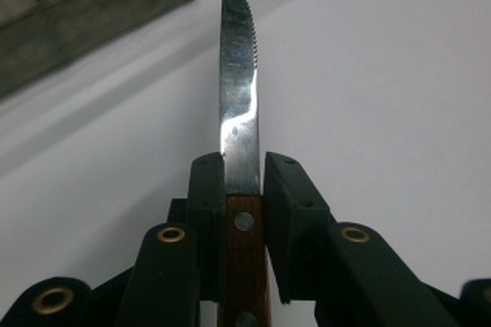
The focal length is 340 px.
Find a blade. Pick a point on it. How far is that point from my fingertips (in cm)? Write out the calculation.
Where the fingertips would meet: pixel (240, 182), depth ~ 11.4 cm
Blade: pixel (237, 58), depth ~ 11.4 cm
Ahead = object depth - fingertip depth = 11.4 - 11.4 = 0.0 cm
Right of the fingertips ~ -0.1 cm
Down from the fingertips ~ -4.2 cm
Straight-line distance = sqrt(ahead**2 + right**2 + down**2) = sqrt(0.0**2 + (-0.1)**2 + (-4.2)**2) = 4.2 cm
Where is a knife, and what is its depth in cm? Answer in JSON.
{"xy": [242, 318], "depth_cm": 7.7}
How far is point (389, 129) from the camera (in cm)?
15.6
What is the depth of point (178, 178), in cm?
13.5
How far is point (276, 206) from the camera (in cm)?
8.1
